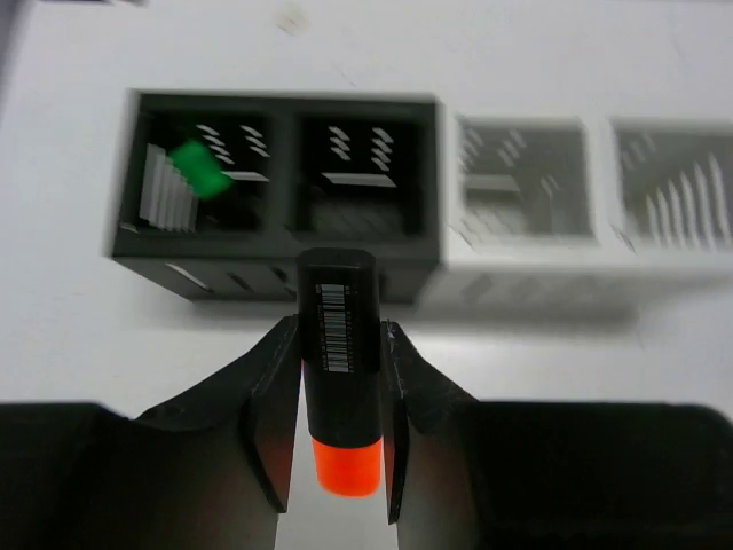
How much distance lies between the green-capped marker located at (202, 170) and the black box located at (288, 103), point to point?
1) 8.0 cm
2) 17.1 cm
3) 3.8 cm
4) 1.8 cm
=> 1) 8.0 cm
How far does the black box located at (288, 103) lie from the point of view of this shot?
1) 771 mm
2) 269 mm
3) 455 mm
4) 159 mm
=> 2) 269 mm
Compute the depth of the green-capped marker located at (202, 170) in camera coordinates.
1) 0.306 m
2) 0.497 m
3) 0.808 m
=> 1) 0.306 m
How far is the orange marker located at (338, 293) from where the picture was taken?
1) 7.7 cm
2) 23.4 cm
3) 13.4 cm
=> 3) 13.4 cm
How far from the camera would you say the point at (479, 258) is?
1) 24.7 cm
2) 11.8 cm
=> 1) 24.7 cm
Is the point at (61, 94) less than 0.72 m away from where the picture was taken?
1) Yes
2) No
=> 1) Yes
